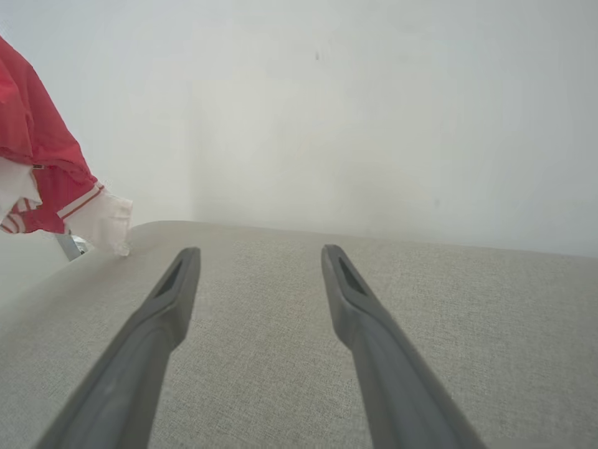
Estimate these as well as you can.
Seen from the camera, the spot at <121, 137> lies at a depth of 30.7 in.
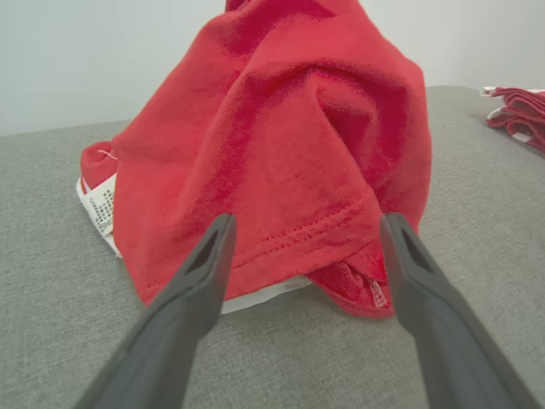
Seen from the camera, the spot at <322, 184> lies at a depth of 5.3 in.
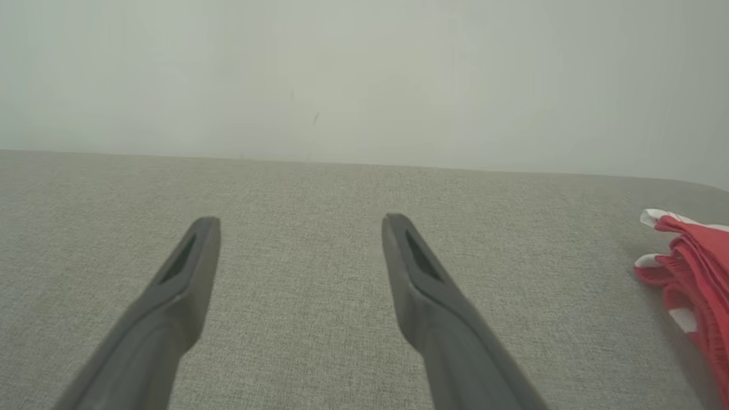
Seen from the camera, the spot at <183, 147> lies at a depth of 24.0 in.
